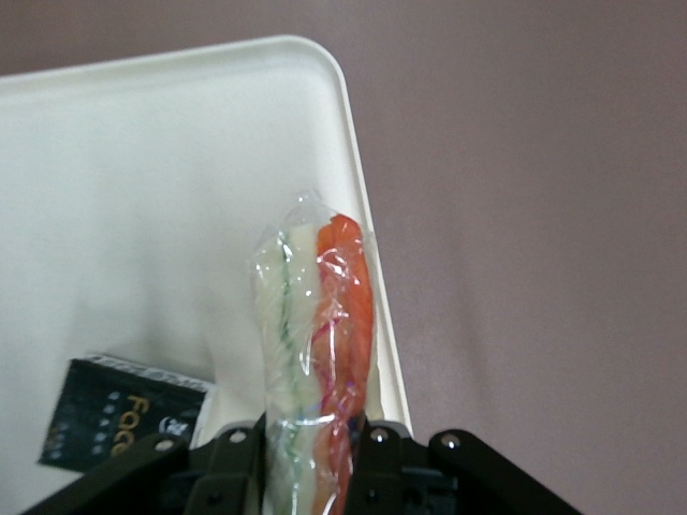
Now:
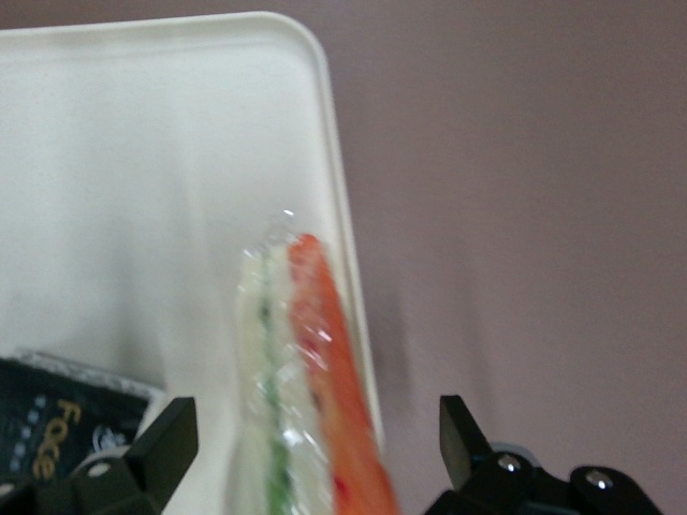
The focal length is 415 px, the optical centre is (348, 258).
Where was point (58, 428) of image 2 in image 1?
[130, 418]
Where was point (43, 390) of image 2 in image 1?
[115, 386]
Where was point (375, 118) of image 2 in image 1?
[392, 128]
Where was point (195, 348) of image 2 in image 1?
[240, 345]
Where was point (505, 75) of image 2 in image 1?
[513, 80]
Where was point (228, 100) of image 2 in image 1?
[257, 119]
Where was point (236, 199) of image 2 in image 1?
[269, 209]
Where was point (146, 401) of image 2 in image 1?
[202, 395]
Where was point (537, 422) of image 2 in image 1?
[552, 403]
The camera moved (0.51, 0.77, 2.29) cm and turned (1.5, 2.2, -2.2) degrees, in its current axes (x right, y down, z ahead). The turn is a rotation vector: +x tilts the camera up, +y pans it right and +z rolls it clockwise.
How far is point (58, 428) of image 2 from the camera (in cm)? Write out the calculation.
Match in image 1: (130, 418)
Lens distortion: small
With the camera's turn undone = (130, 418) rotated by (-1.5, -2.2, 2.2) degrees = (100, 425)
Disparity in x = 100 - 58 = 42 px
Pixels from centre = 100 - 348 = -248 px
Depth = (focal length * move right - pixels from centre * move ahead) / disparity = (415 * 0.51 - (-248) * 2.29) / 42 = (211.65 - (-567.92)) / 42 = 779.57 / 42 = 18.6 cm
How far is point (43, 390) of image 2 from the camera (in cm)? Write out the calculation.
Match in image 1: (115, 386)
Lens distortion: small
With the camera's turn undone = (115, 386) rotated by (-1.5, -2.2, 2.2) degrees = (86, 391)
Disparity in x = 86 - 43 = 43 px
Pixels from centre = 86 - 348 = -262 px
Depth = (focal length * move right - pixels from centre * move ahead) / disparity = (415 * 0.51 - (-262) * 2.29) / 43 = (211.65 - (-599.98)) / 43 = 811.63 / 43 = 18.9 cm
